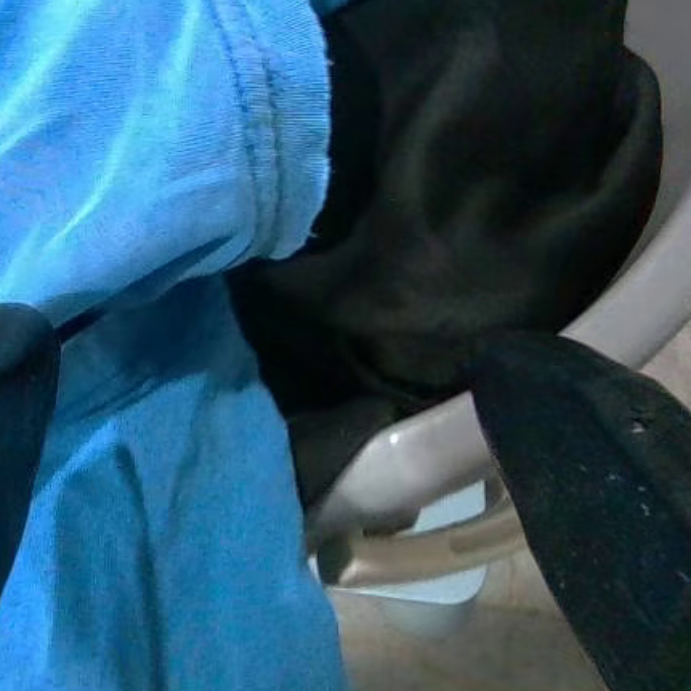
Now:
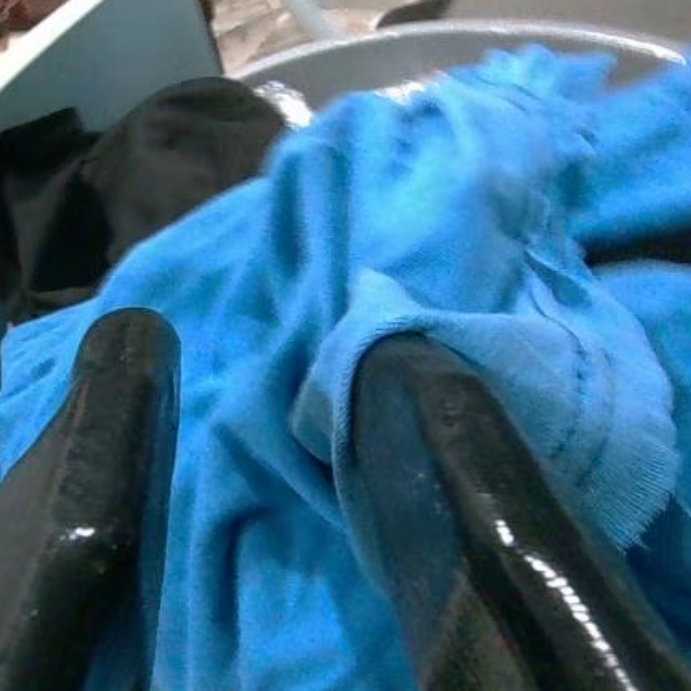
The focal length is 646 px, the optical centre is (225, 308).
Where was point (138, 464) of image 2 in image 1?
on the gripper
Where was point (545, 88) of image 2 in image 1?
out of view
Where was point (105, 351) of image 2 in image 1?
on the gripper
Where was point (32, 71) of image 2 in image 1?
out of view
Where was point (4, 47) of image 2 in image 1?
out of view
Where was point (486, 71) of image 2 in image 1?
out of view
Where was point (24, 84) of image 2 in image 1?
out of view
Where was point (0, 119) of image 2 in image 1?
out of view
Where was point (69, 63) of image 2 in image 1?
out of view
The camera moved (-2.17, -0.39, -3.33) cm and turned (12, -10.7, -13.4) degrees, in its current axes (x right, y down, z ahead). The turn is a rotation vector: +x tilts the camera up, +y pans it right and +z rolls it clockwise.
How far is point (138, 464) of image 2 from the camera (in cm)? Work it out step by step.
Same point in image 1: it moves with the camera, so can't triangulate
Depth: about 6.5 cm
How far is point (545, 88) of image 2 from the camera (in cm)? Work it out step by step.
Same point in image 1: out of view, so can't triangulate
Depth: about 21.7 cm
